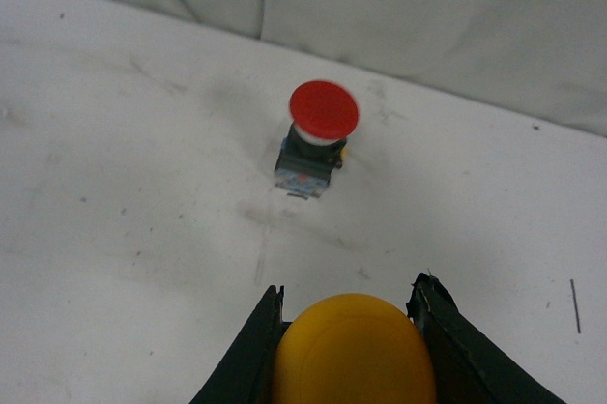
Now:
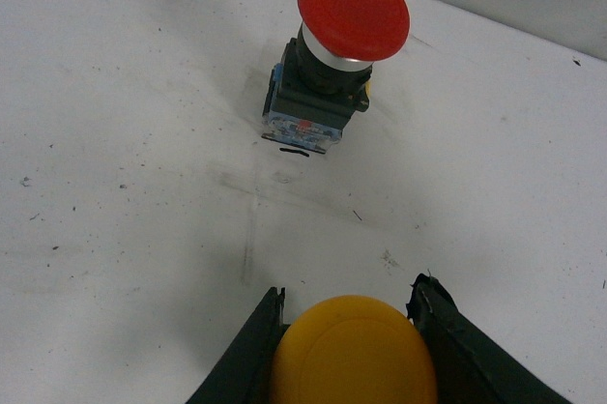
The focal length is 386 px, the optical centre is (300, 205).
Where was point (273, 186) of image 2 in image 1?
[281, 219]
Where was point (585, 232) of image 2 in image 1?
[534, 262]
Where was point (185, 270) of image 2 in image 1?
[217, 272]
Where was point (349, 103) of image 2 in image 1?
[329, 164]
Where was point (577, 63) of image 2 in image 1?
[536, 128]
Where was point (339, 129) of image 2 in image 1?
[327, 181]
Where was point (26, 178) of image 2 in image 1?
[123, 209]
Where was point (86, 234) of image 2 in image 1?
[157, 246]
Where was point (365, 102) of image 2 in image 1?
[340, 163]
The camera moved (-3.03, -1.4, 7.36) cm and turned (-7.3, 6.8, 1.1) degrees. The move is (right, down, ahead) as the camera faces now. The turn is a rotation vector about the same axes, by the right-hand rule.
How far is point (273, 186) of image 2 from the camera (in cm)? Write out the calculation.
In image 1: (281, 219)
Lens distortion: small
Corrected for the turn = (281, 219) rotated by (7.3, -6.8, -1.1) degrees = (234, 170)
Shift in x = 234 - 273 = -39 px
Pixels from centre = 234 - 300 = -66 px
Depth = (focal length × move right - pixels from centre × move ahead) / shift = (386 × (-3.03) - (-66) × 7.36) / (-39) = (-1169.58 - (-485.76)) / (-39) = -683.82 / (-39) = 17.5 cm
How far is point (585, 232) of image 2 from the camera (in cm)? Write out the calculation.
In image 1: (534, 262)
Lens distortion: small
Corrected for the turn = (534, 262) rotated by (7.3, -6.8, -1.1) degrees = (474, 207)
Shift in x = 474 - 585 = -111 px
Pixels from centre = 474 - 300 = 174 px
Depth = (focal length × move right - pixels from centre × move ahead) / shift = (386 × (-3.03) - 174 × 7.36) / (-111) = (-1169.58 - 1280.64) / (-111) = -2450.22 / (-111) = 22.1 cm
